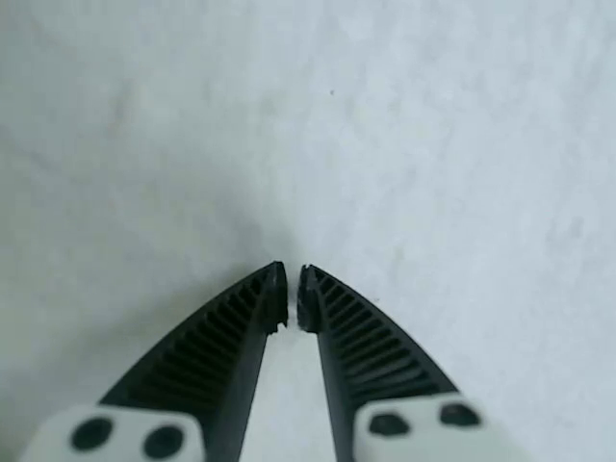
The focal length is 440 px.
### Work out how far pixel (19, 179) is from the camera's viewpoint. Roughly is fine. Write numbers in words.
twelve centimetres

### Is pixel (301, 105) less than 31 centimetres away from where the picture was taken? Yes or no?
yes

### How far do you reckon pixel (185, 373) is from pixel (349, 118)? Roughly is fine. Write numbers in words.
nine centimetres

